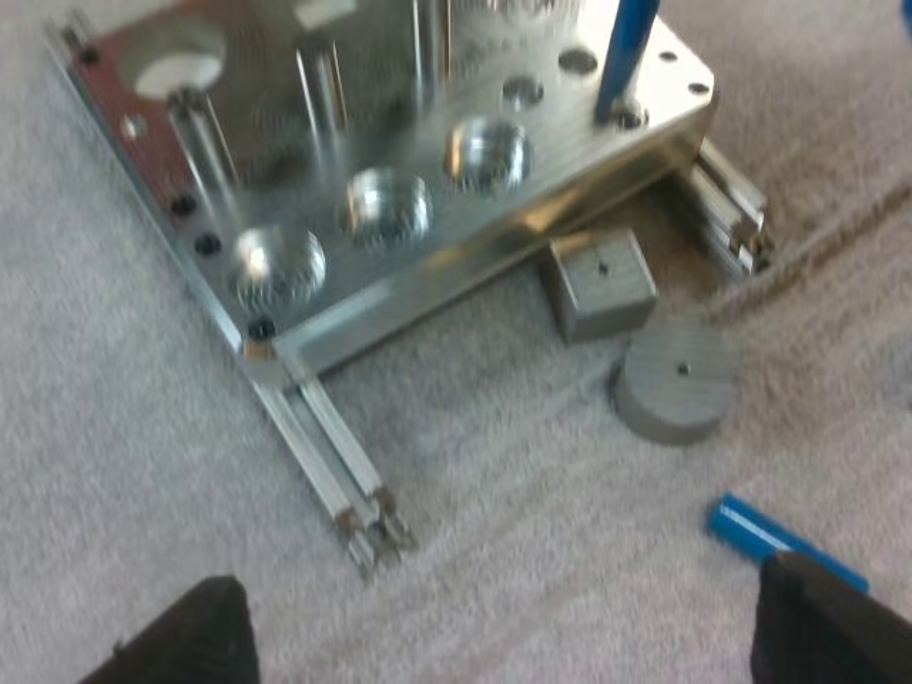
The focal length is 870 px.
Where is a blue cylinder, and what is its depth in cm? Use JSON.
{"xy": [743, 526], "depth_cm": 35.7}
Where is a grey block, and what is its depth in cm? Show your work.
Pixel: (600, 284)
Edge pixels: (583, 231), (615, 333)
Size in the image = sqrt((615 - 583)^2 + (333 - 231)^2) = 107 px
Real size ≈ 4.9 cm
Distance = focal length * real size / size in the image = 870 * 4.9 / 107 = 39.8 cm
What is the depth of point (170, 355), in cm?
39.8
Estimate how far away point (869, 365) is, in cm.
40.5
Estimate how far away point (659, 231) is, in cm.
43.5
